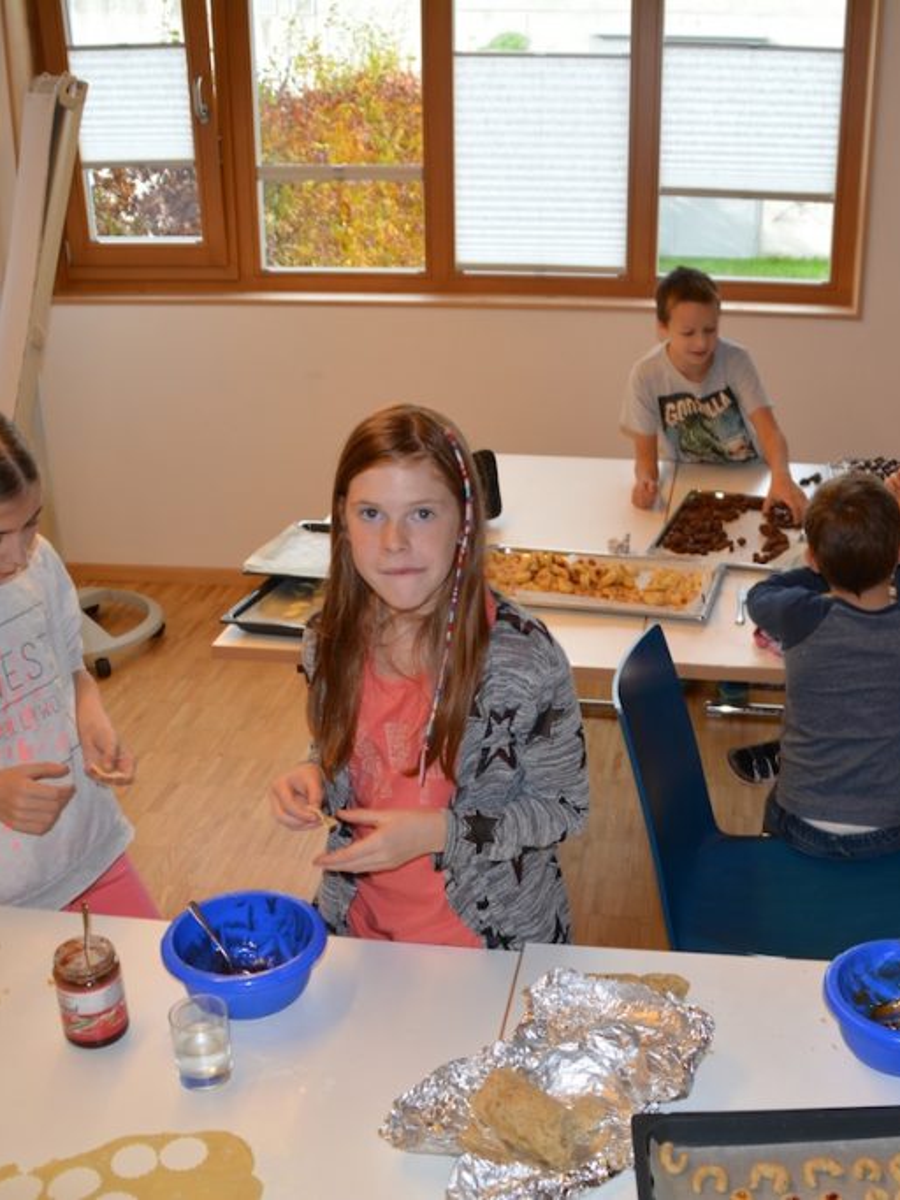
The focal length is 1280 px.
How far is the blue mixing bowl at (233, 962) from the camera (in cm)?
150.1
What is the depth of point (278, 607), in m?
2.574
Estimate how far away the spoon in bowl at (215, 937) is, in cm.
150.4
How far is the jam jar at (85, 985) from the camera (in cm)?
140.6
